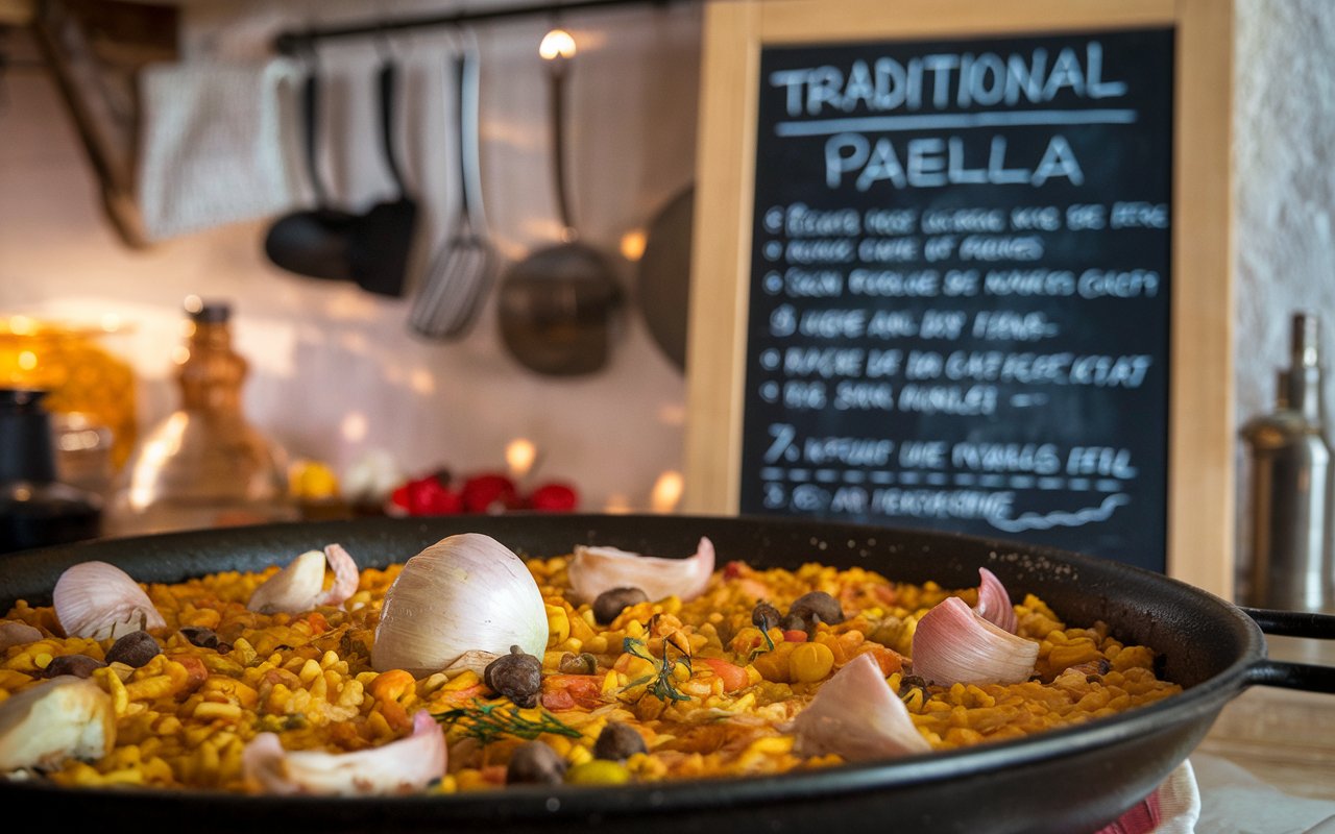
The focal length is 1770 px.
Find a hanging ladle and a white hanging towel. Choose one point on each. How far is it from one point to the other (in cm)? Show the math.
Hanging ladle: at (562, 272), depth ≈ 178.4 cm
White hanging towel: at (218, 144), depth ≈ 193.2 cm
Gap in the image plane ≈ 41.4 cm
Depth gap = 193.2 - 178.4 = 14.8 cm
Distance = √(gap in the image plane² + depth gap²) = √(41.4² + 14.8²) = 44.0 cm
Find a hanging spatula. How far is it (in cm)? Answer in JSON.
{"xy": [467, 235], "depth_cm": 187.6}
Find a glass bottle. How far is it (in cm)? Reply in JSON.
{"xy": [203, 447], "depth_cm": 174.1}
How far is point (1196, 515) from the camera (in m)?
1.42
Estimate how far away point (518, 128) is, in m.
1.86
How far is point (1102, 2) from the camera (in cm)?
148.5
